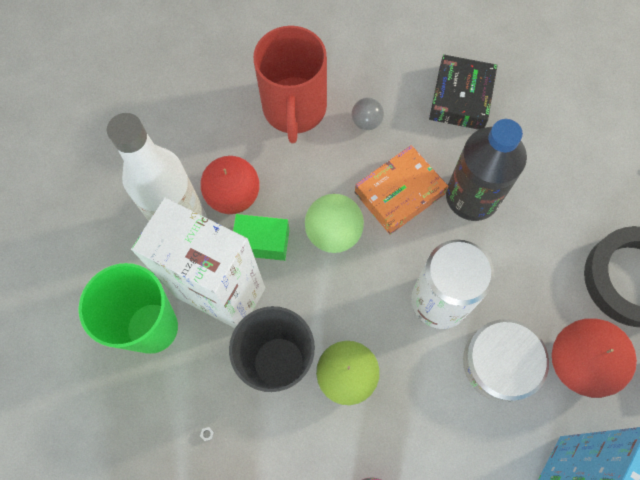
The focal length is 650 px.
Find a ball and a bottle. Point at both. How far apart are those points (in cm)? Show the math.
Ball: at (367, 113), depth ≈ 77.0 cm
Bottle: at (486, 170), depth ≈ 65.5 cm
Difference across the image ≈ 13.8 cm
Depth difference = 77.0 - 65.5 = 11.5 cm
Distance = √(difference across the image² + depth difference²) = √(13.8² + 11.5²) = 18.0 cm
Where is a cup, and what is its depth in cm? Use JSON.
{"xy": [271, 349], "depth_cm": 71.3}
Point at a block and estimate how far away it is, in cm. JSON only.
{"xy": [264, 235], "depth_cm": 72.5}
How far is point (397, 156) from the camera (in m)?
0.762
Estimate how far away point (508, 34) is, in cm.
84.8
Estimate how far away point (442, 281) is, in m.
0.614
